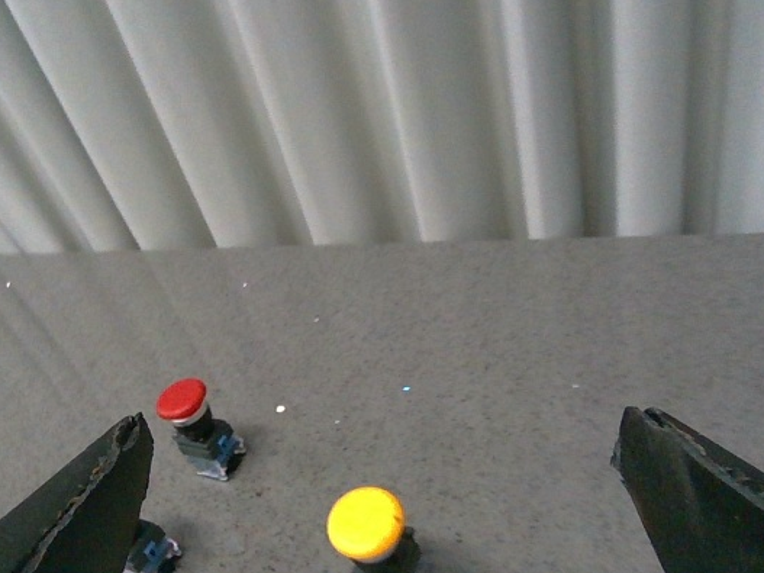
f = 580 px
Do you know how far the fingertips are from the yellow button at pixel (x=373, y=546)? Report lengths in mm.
about 193 millimetres
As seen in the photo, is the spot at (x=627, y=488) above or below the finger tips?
below
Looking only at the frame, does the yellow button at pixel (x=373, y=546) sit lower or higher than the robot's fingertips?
lower
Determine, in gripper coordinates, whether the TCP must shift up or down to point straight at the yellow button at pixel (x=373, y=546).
down
